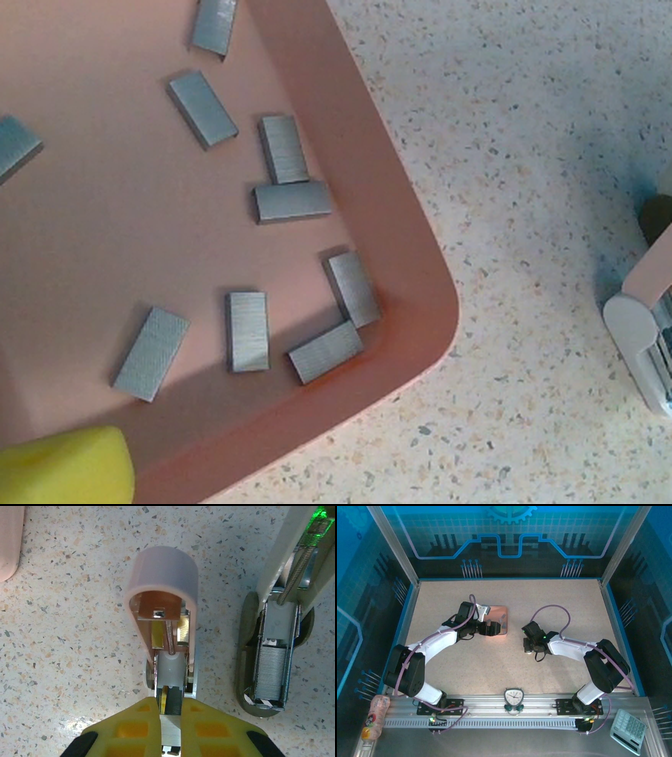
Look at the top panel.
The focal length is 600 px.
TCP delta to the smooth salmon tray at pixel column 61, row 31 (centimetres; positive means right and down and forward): (-11.5, -4.7, +13.6)
